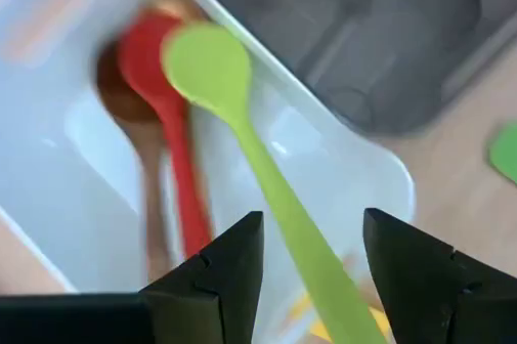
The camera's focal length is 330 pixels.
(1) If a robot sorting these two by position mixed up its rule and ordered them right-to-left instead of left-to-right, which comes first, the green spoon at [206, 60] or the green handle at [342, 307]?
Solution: the green handle
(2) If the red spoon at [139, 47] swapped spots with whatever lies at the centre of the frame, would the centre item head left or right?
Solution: left
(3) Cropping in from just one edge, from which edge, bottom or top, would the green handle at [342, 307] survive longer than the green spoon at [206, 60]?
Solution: top
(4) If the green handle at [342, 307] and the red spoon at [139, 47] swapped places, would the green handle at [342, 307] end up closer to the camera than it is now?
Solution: no
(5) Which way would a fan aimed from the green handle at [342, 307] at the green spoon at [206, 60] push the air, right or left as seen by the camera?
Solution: left
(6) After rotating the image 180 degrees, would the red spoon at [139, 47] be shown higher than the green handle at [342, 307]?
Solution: no
